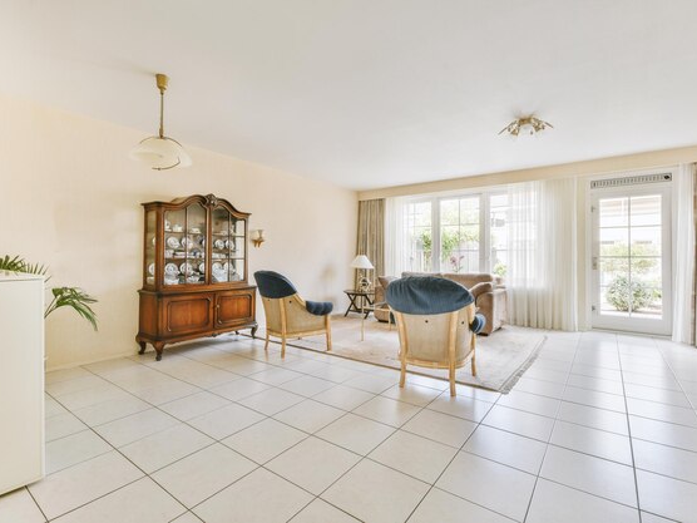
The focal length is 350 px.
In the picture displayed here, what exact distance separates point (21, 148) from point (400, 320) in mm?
3834

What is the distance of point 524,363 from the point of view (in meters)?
3.81

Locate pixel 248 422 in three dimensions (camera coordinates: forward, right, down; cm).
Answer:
(241, -69, 110)

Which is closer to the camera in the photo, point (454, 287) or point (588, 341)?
point (454, 287)

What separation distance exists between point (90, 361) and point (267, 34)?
11.8 ft

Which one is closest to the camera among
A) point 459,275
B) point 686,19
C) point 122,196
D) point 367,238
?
point 686,19

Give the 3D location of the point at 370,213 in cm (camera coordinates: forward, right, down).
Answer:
(755, 46, -102)

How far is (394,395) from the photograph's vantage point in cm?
292

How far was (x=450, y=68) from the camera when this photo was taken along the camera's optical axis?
2.72m

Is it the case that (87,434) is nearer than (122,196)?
Yes

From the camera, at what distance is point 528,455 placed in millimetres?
2045

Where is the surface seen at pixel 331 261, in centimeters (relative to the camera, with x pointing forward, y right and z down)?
(694, -34, 0)

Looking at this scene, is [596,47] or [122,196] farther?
[122,196]

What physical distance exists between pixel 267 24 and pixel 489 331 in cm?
457

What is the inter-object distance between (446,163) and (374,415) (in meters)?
4.12

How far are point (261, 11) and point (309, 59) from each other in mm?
545

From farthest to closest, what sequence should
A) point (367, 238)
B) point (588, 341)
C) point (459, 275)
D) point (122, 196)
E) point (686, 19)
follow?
point (367, 238), point (459, 275), point (588, 341), point (122, 196), point (686, 19)

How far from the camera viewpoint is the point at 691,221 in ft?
15.2

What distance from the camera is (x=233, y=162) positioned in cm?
509

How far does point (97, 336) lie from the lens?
12.2 ft

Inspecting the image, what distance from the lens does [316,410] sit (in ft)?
8.56

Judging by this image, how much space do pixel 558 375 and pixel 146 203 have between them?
186 inches

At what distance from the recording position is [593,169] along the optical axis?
17.1 feet
